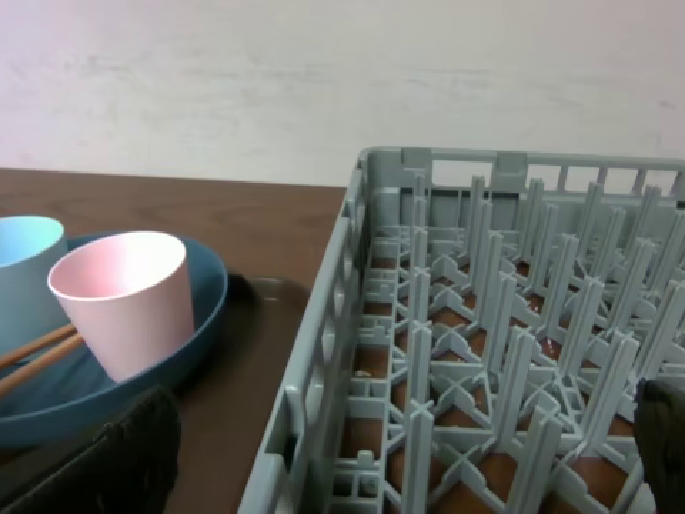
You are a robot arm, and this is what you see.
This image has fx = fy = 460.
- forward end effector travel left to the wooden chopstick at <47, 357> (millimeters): 153
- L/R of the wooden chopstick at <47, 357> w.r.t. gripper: left
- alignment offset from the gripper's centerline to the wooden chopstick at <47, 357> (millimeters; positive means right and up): (-212, -101)
